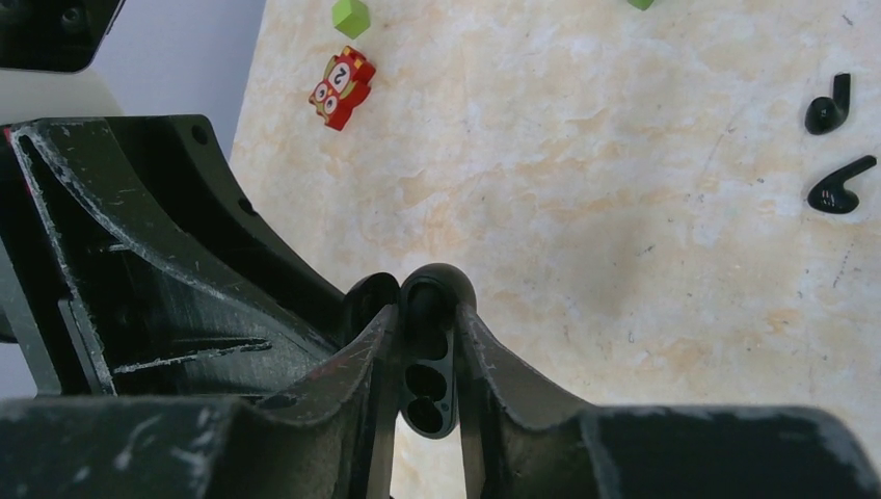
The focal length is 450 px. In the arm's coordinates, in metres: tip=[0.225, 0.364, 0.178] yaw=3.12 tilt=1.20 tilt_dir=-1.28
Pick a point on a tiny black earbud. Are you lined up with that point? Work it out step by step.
Tiny black earbud: pixel (827, 109)
Where the gripper would land if lowered vertically: (428, 314)
Error right in the image ≈ 0.123 m
Error up in the image ≈ 0.099 m
Image right, in the arm's axes = (cos(yaw), sin(yaw)) = (cos(3.12), sin(3.12)) = (-1.000, 0.022)
Image up, in the arm's axes = (-sin(yaw), cos(yaw)) = (-0.022, -1.000)
Move = error right * image right + error up * image up = 0.123 * (-1.000, 0.022) + 0.099 * (-0.022, -1.000) = (-0.125, -0.096) m
Goal = tip + move = (0.225, 0.364) + (-0.125, -0.096) = (0.100, 0.268) m
Distance to move = sqrt((-0.125)^2 + (-0.096)^2) = 0.158 m
Lined up (within 0.02 m)? 0.158 >= 0.02, so no
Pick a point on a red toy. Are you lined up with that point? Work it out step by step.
Red toy: pixel (341, 93)
Where the gripper would land if lowered vertically: (428, 314)
Error right in the image ≈ -0.212 m
Error up in the image ≈ 0.226 m
Image right, in the arm's axes = (cos(yaw), sin(yaw)) = (cos(3.12), sin(3.12)) = (-1.000, 0.022)
Image up, in the arm's axes = (-sin(yaw), cos(yaw)) = (-0.022, -1.000)
Move = error right * image right + error up * image up = -0.212 * (-1.000, 0.022) + 0.226 * (-0.022, -1.000) = (0.207, -0.231) m
Goal = tip + move = (0.225, 0.364) + (0.207, -0.231) = (0.432, 0.133) m
Distance to move = sqrt(0.207^2 + (-0.231)^2) = 0.310 m
Lined up (within 0.02 m)? 0.310 >= 0.02, so no
